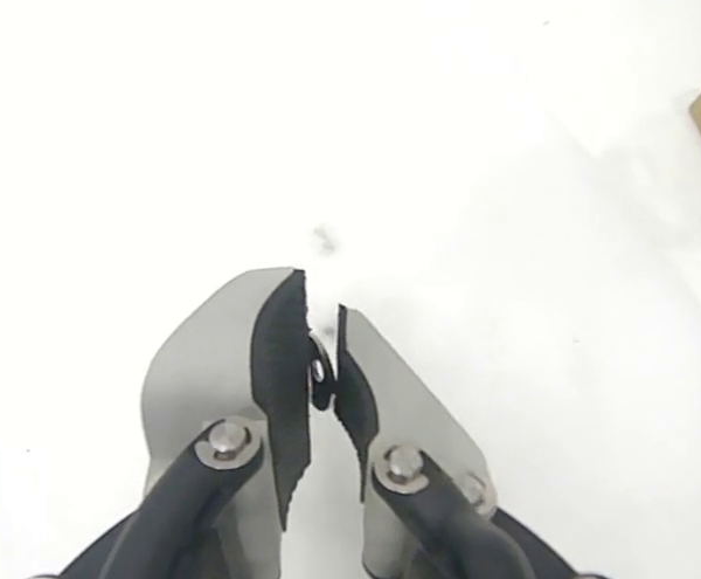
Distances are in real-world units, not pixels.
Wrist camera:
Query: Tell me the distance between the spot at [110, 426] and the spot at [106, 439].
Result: 0.4 centimetres
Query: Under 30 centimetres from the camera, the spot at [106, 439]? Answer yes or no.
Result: yes
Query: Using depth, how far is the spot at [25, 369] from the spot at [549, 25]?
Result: 19.6 centimetres
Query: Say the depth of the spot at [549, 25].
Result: 17.6 centimetres
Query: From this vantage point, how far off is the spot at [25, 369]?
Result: 17.1 centimetres
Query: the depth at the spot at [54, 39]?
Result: 19.9 centimetres
